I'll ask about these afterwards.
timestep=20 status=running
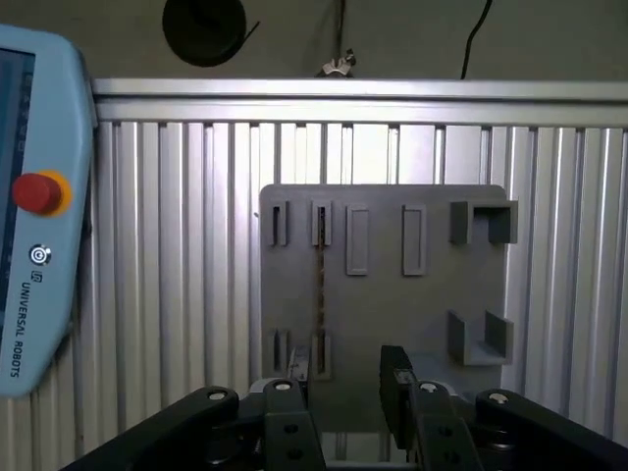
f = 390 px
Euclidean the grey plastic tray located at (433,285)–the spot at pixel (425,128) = 0.133 metres.
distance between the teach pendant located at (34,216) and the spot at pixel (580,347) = 0.469 metres.
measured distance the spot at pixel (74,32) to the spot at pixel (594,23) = 1.489 metres.
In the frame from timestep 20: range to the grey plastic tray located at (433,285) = 0.329 metres.
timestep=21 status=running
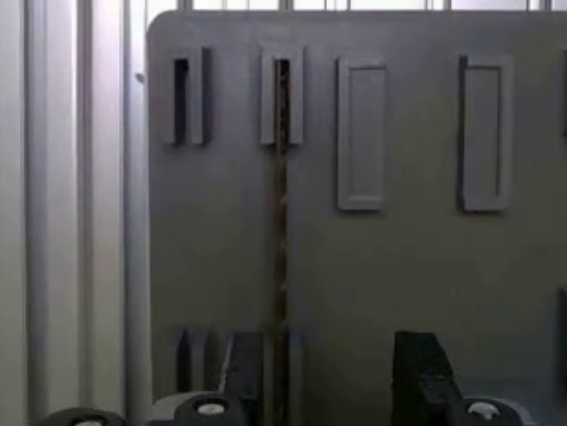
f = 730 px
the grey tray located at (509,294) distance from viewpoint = 0.289 metres.
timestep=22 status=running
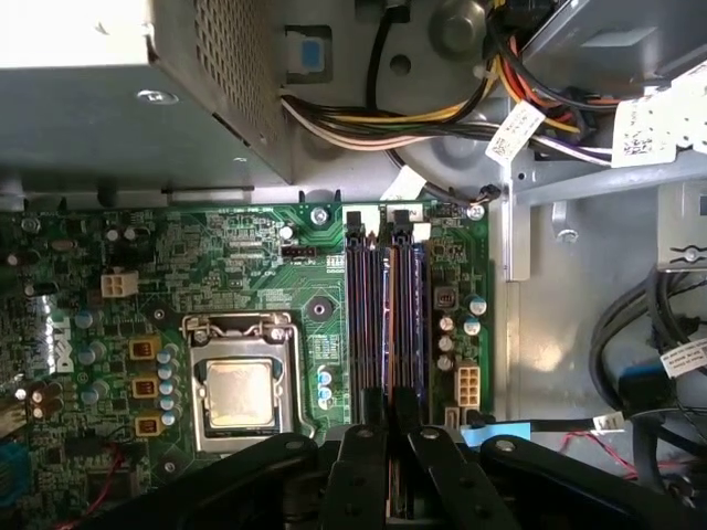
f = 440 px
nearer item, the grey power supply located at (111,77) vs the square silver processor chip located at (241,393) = The grey power supply.
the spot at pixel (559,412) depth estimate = 0.229 metres.
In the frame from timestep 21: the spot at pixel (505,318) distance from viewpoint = 0.290 metres.
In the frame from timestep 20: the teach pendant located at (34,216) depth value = 0.303 metres.
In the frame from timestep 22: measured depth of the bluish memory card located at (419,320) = 0.186 metres.
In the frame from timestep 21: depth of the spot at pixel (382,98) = 0.268 metres.
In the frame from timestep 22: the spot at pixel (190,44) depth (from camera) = 0.072 metres.
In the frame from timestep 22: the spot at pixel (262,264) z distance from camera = 0.202 metres.
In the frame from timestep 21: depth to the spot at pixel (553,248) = 0.286 metres.
